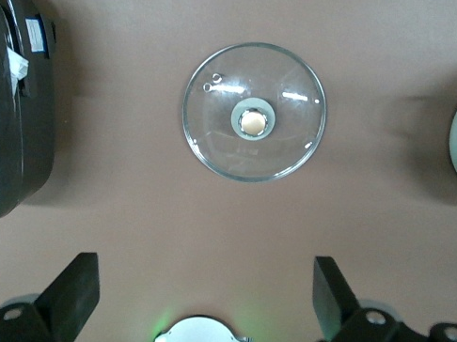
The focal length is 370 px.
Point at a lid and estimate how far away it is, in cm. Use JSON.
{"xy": [255, 105], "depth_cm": 57.0}
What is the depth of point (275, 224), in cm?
67.3
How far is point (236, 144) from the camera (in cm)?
63.5
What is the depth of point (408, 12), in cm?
56.8
